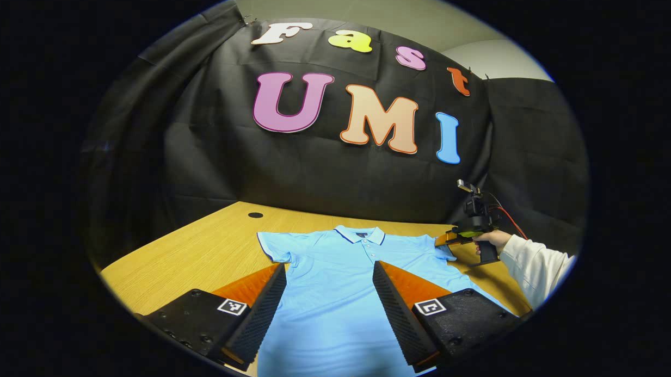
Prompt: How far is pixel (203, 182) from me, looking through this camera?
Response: 58.0 centimetres

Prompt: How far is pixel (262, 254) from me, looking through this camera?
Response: 31.6 centimetres

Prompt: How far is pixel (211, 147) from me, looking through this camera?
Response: 57.0 centimetres

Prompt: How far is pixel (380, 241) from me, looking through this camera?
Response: 45.1 centimetres

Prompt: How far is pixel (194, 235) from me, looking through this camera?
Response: 31.1 centimetres

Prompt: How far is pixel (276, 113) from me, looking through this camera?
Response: 58.8 centimetres

